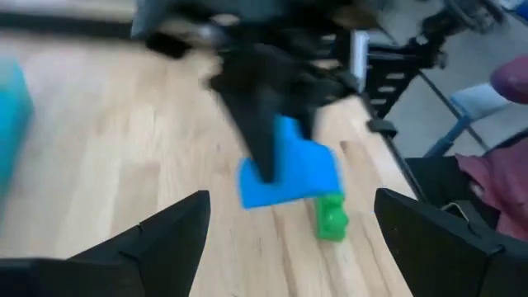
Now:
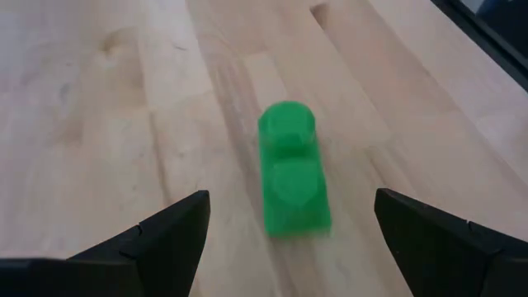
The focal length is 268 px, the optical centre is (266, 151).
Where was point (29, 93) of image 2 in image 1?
[201, 138]
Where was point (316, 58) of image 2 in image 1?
[343, 165]
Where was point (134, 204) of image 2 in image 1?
[259, 208]
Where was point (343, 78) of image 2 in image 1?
[354, 179]
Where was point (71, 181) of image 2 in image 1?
[228, 189]
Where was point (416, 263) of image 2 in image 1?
on the gripper
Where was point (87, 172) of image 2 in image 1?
[236, 187]
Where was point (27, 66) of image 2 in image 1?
[198, 122]
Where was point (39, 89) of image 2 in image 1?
[206, 137]
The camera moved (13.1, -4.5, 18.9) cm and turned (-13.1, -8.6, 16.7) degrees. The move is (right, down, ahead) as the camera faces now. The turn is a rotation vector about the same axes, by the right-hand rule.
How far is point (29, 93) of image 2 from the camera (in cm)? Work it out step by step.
In image 1: (201, 138)
Lens distortion: small
Corrected for the turn = (201, 138) rotated by (13.1, 8.6, -16.7) degrees = (231, 91)
Shift in x = 231 − 29 = 202 px
Pixels from centre = 231 − 266 = -35 px
Depth = (focal length × move right − pixels from centre × move ahead) ÷ shift = (268 × 13.1 − (-35) × 18.9) ÷ 202 = (3510.8 − (-661.5)) ÷ 202 = 4172.3 ÷ 202 = 20.7 cm
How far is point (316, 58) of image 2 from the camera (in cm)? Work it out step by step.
In image 1: (343, 165)
Lens distortion: small
Corrected for the turn = (343, 165) rotated by (13.1, 8.6, -16.7) degrees = (383, 72)
Shift in x = 383 − 316 = 67 px
Pixels from centre = 383 − 266 = 117 px
Depth = (focal length × move right − pixels from centre × move ahead) ÷ shift = (268 × 13.1 − 117 × 18.9) ÷ 67 = (3510.8 − 2211.3) ÷ 67 = 1299.5 ÷ 67 = 19.4 cm
